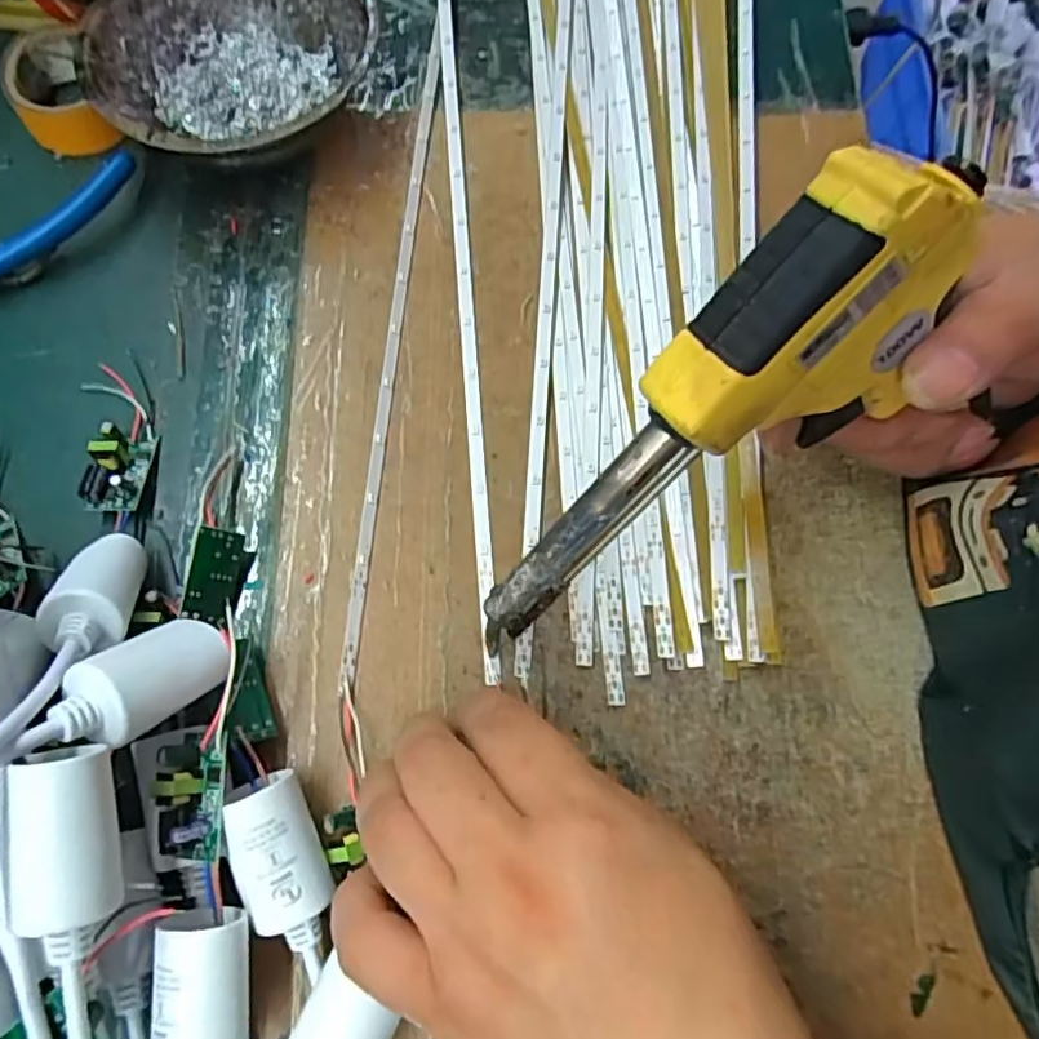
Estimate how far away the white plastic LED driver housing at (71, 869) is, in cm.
19.0
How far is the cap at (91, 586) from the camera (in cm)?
25.2
